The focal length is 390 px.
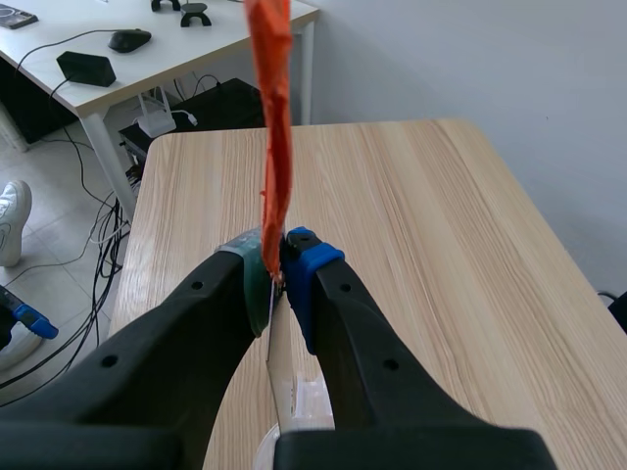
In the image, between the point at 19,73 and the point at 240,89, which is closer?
the point at 240,89

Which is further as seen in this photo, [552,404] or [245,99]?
[245,99]

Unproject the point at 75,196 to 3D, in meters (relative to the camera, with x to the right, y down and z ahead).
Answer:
(-1.003, -0.152, 1.561)

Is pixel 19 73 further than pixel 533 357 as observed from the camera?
Yes

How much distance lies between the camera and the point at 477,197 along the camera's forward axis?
1.965 feet

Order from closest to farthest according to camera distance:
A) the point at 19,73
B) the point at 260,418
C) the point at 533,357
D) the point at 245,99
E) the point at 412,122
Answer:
1. the point at 260,418
2. the point at 533,357
3. the point at 412,122
4. the point at 245,99
5. the point at 19,73

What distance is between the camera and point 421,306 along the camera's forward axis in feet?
1.537

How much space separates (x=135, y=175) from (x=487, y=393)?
114.0 cm

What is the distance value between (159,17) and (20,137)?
1.160 meters

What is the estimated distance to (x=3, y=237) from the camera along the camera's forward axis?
1.228 meters

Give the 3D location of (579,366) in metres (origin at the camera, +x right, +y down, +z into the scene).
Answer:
(0.290, 0.149, 0.422)

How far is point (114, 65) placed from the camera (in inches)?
32.94

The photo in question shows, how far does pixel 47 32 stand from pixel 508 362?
1.214 m

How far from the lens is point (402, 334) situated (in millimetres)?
444

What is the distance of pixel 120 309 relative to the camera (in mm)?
455

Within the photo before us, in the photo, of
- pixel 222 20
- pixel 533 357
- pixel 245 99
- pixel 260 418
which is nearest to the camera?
pixel 260 418

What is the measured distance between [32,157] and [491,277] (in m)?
1.990

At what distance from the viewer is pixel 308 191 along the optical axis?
0.594 m

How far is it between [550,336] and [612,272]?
66.9 centimetres

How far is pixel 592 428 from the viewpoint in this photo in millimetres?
381

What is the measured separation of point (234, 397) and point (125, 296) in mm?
190

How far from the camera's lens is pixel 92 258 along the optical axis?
1.357 metres

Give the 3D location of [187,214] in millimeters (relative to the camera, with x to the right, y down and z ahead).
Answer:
(-190, -26, 552)
